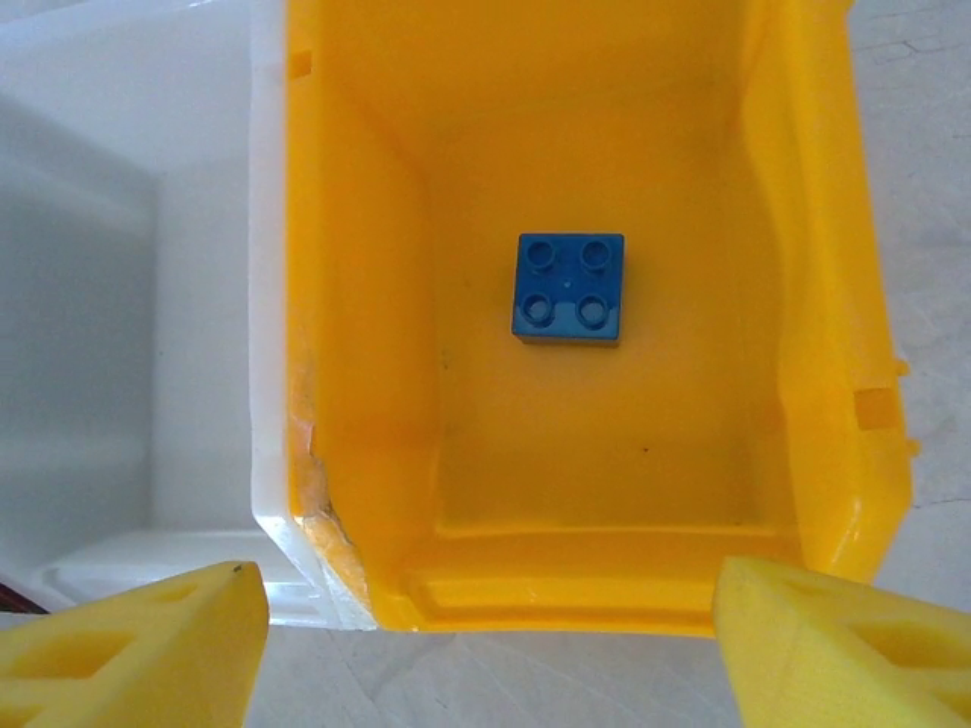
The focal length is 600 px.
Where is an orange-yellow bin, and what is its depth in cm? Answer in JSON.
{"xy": [510, 484], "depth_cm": 19.4}
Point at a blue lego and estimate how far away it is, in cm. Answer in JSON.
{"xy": [568, 272], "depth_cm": 17.7}
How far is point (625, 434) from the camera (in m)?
0.187
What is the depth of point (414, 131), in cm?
19.7
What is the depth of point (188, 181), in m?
0.239
